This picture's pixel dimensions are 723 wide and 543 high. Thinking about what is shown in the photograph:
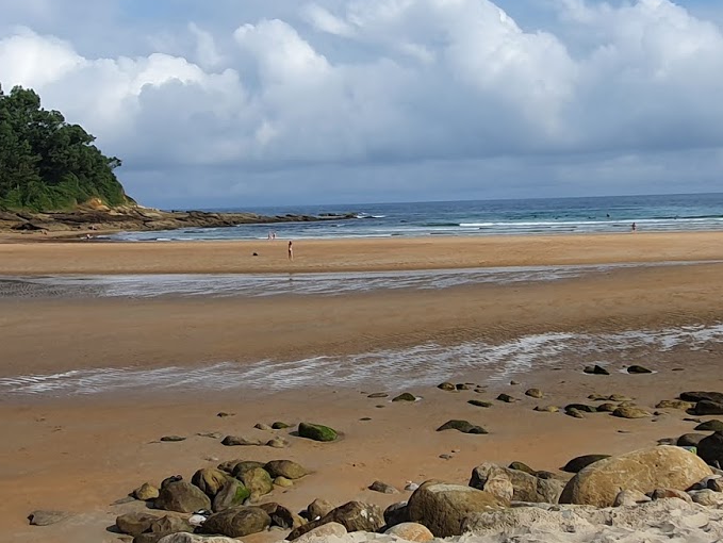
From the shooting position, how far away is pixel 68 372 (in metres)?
15.5

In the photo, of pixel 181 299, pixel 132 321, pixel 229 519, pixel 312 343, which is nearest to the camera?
pixel 229 519

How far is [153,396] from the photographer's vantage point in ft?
44.1

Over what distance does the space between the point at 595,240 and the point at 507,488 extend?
43694 mm

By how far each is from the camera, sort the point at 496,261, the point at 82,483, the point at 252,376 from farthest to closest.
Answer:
the point at 496,261 → the point at 252,376 → the point at 82,483

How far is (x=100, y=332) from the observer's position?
19.7m

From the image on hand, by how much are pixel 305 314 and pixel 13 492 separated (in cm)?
1260

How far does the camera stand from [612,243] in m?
46.7

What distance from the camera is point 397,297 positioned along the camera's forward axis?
24891 mm

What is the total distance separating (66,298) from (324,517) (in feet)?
67.5

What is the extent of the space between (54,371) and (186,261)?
2584 centimetres

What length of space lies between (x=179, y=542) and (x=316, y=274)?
26.7 metres

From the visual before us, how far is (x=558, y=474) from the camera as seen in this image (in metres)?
8.85

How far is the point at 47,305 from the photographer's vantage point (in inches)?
982

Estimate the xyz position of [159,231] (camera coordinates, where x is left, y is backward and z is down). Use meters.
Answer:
(18.13, -81.45, -3.77)

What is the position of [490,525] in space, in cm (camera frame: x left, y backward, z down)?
(-99, -674, 190)

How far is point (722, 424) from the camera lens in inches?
402

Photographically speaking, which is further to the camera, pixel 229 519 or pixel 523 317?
pixel 523 317

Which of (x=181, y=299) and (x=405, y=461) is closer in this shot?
(x=405, y=461)

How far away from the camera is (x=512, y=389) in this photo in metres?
13.2

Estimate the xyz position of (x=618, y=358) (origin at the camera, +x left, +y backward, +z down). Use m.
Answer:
(-4.52, -15.28, 1.51)

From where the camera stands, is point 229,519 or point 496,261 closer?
point 229,519

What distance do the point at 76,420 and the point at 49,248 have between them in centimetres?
4375
